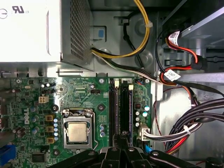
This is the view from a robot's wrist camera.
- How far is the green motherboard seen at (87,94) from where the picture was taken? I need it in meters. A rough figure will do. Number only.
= 0.22
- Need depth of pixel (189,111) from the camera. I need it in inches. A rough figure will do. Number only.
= 7
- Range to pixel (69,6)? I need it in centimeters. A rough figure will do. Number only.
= 9
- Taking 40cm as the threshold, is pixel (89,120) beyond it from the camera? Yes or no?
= No
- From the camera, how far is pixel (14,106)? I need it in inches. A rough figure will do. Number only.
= 9
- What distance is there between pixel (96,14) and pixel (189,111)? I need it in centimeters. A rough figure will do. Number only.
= 20
